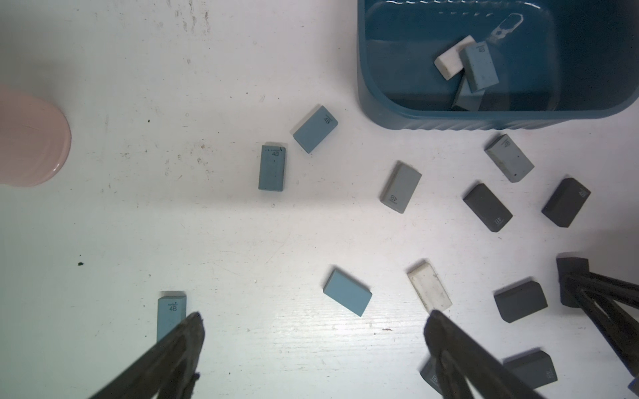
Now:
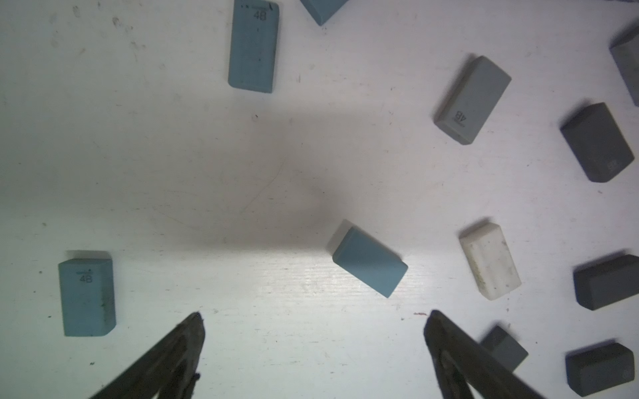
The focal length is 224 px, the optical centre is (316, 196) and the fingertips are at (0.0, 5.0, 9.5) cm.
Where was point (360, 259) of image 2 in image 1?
[341, 290]
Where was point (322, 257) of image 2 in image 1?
[316, 290]
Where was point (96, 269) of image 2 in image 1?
[179, 302]
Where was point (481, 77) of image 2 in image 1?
[403, 175]
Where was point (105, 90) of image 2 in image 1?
[190, 196]
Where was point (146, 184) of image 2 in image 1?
[210, 248]
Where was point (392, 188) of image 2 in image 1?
[358, 242]
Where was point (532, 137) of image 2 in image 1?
[445, 205]
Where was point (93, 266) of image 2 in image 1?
[177, 300]
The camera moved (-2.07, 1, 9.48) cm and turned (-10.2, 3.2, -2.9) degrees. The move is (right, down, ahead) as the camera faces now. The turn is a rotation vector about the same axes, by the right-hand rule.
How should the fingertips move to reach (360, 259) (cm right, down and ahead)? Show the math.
In image 1: (341, 290)
Lens distortion: small
With the camera's turn undone = (341, 290) rotated by (10.2, -3.2, 2.9) degrees = (324, 246)
Shift in x = 324 − 360 = -36 px
Pixels from centre = 324 − 316 = 8 px
Depth = (focal length × move right − pixels from centre × move ahead) / shift = (224 × (-2.07) − 8 × 9.48) / (-36) = (-463.68 − 75.84) / (-36) = -539.52 / (-36) = 15.0 cm
Right of the camera ≈ 2.9 cm
Down from the camera ≈ 4.0 cm
From the fingertips = (right, down, depth) − fingertips = (2.9, 4.0, 15.0) − (0.0, 5.0, 9.5) = (2.9, -1.0, 5.5) cm
Would closing now pinch that exact spot? no
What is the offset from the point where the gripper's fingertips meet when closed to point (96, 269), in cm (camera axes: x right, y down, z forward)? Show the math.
In image 1: (179, 302)
Lens distortion: small
With the camera's turn undone = (179, 302) rotated by (10.2, -3.2, 2.9) degrees = (166, 252)
Shift in x = 166 − 96 = 70 px
Pixels from centre = 166 − 316 = -150 px
Depth = (focal length × move right − pixels from centre × move ahead) / shift = (224 × (-2.07) − (-150) × 9.48) / 70 = (-463.68 − (-1422)) / 70 = 958.32 / 70 = 13.7 cm
Right of the camera ≈ -13.5 cm
Down from the camera ≈ 4.2 cm
From the fingertips = (right, down, depth) − fingertips = (-13.5, 4.2, 13.7) − (0.0, 5.0, 9.5) = (-13.5, -0.8, 4.2) cm
Would closing now pinch that exact spot? no
